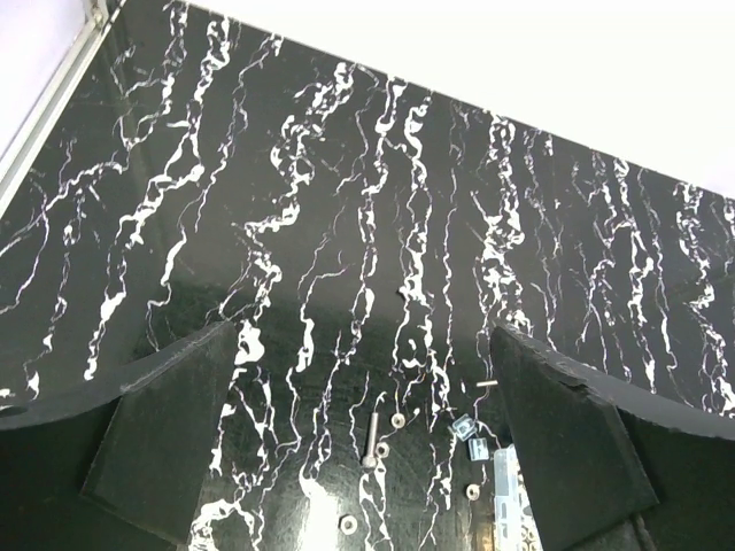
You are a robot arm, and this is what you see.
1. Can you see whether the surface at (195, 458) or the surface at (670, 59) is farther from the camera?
the surface at (670, 59)
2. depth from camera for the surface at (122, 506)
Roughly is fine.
8 cm
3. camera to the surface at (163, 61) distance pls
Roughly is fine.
51 cm
